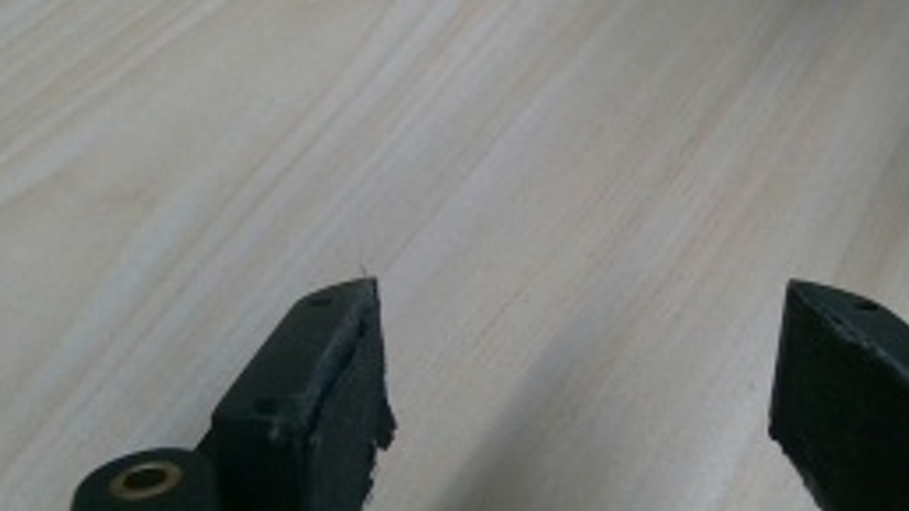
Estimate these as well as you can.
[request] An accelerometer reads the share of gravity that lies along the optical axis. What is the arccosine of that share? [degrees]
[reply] 27 degrees
